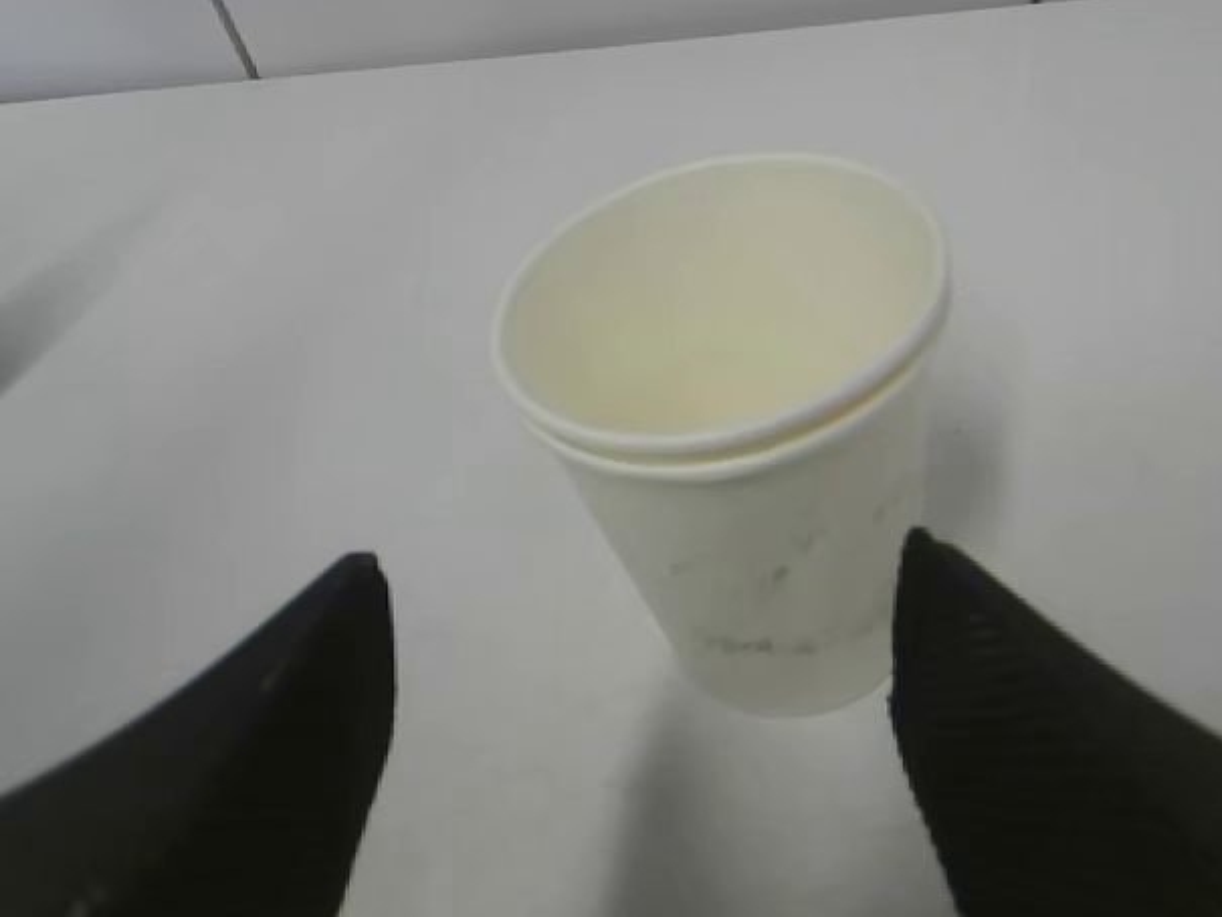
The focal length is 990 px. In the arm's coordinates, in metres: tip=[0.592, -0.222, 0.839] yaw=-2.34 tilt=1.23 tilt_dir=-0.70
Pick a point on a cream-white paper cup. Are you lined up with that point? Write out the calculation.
Cream-white paper cup: at (738, 435)
Going straight down, the gripper lands at: (734, 862)
Error right in the image ≈ 0.015 m
Error up in the image ≈ 0.022 m
Image right, in the arm's axes = (cos(yaw), sin(yaw)) = (cos(-2.34), sin(-2.34)) = (-0.696, -0.718)
Image up, in the arm's axes = (-sin(yaw), cos(yaw)) = (0.718, -0.696)
Move = error right × image right + error up × image up = 0.015 × (-0.696, -0.718) + 0.022 × (0.718, -0.696) = (0.005, -0.026) m
Goal = tip + move = (0.592, -0.222) + (0.005, -0.026) = (0.597, -0.248) m
Distance to move = √(0.005² + (-0.026)²) = 0.026 m
Lined up (within 0.02 m)? 0.026 ≥ 0.02, so no
